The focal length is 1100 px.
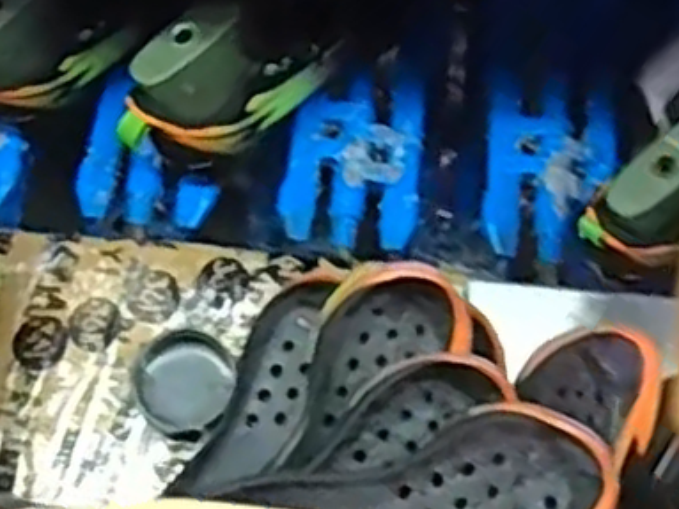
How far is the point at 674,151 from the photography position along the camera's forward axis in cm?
63.7

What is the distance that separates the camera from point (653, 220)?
2.090ft

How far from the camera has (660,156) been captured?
640 millimetres

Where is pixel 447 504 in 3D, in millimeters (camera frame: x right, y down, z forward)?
(52, 120, 536)

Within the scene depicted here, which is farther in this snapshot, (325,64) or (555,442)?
(325,64)

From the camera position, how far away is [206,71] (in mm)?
677

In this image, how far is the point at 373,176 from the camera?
761mm

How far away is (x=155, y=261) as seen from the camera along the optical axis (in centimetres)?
70.8

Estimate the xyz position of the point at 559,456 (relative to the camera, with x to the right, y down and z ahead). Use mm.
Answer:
(109, 100, 546)

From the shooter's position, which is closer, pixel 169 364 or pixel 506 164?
pixel 169 364

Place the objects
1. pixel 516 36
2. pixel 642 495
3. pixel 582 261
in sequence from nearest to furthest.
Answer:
pixel 642 495 < pixel 582 261 < pixel 516 36

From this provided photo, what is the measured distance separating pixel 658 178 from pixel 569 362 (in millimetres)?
120

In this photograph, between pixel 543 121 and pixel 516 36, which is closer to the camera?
pixel 543 121

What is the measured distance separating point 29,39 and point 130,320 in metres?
0.189

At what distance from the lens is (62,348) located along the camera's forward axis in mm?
695

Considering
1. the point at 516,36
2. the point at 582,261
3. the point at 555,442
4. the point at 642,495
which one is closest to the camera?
the point at 555,442

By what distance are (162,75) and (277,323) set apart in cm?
16.5

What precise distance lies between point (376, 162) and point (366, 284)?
0.183 metres

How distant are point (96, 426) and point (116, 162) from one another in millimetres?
192

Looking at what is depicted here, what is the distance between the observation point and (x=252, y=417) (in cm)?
65.7

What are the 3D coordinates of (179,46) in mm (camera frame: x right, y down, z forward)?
(-97, -126, 665)

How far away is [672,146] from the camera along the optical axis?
63.7 cm

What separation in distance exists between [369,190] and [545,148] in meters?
0.128
